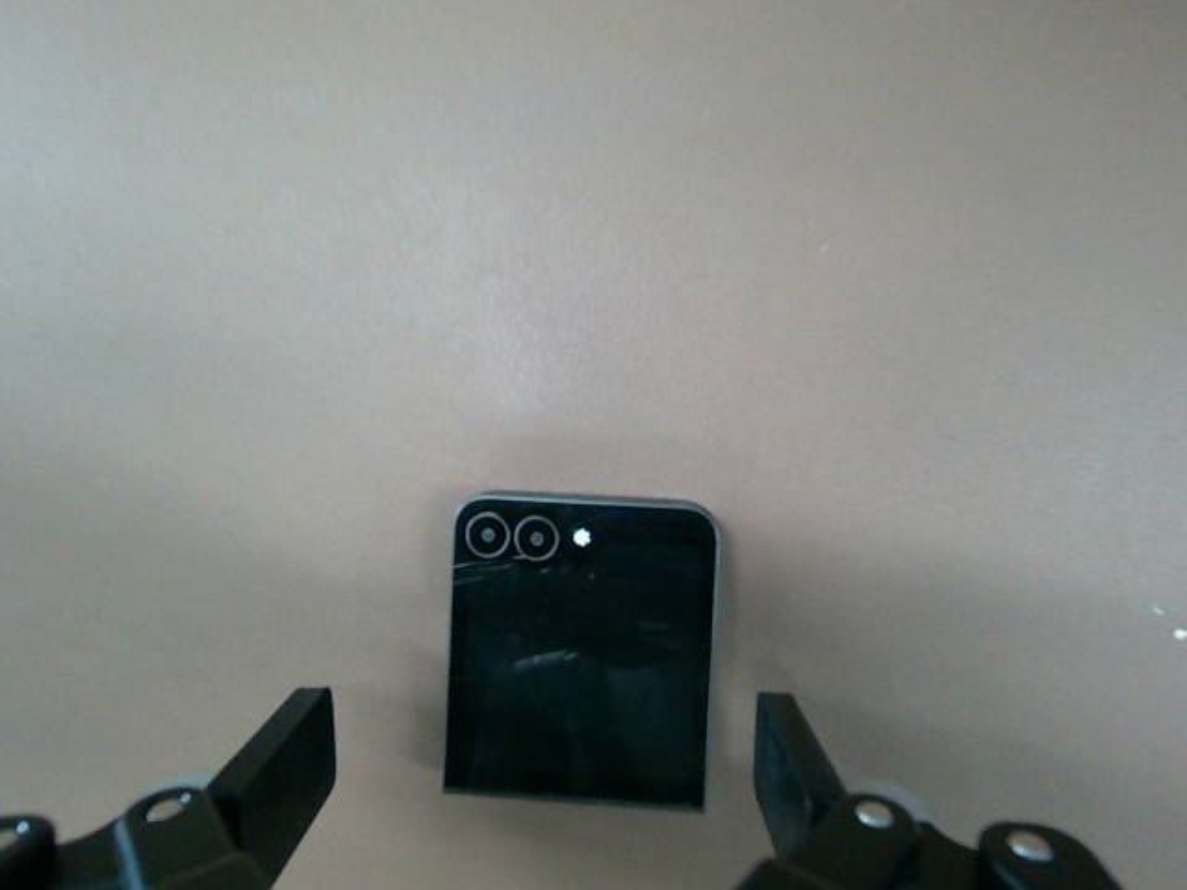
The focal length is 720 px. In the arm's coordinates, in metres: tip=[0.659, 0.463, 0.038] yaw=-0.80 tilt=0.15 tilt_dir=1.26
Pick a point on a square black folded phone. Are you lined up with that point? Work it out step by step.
Square black folded phone: at (579, 649)
Spot straight below the gripper: (566, 666)
Error right in the picture ≈ 0.004 m
Error up in the picture ≈ 0.004 m
Picture right, in the arm's axes = (cos(yaw), sin(yaw)) = (cos(-0.80), sin(-0.80)) = (0.697, -0.717)
Picture up, in the arm's axes = (-sin(yaw), cos(yaw)) = (0.717, 0.697)
Move = error right · picture right + error up · picture up = 0.004 · (0.697, -0.717) + 0.004 · (0.717, 0.697) = (0.006, 0.000) m
New position = tip + move = (0.659, 0.463) + (0.006, 0.000) = (0.665, 0.463) m
Length of the move = √(0.006² + 0.000²) = 0.006 m
Lined up (within 0.02 m)? 0.006 < 0.02, so yes
